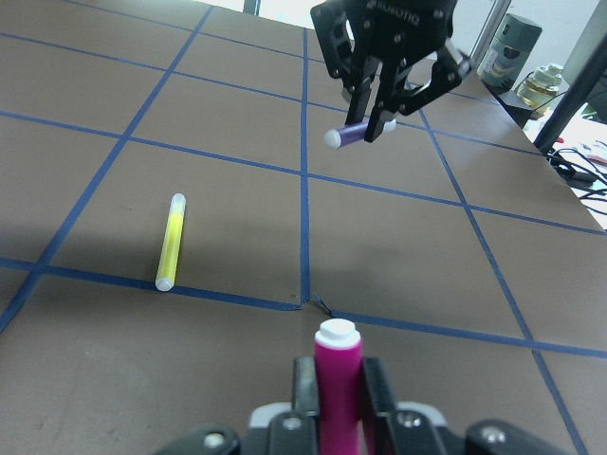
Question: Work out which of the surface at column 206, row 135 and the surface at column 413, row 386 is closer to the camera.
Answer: surface at column 413, row 386

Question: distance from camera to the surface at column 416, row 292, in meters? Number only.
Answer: 0.471

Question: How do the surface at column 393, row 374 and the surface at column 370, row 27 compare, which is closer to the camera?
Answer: surface at column 370, row 27

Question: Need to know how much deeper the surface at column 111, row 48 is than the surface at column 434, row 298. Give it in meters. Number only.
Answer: 0.303

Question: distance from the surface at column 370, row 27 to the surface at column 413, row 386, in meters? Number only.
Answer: 0.292

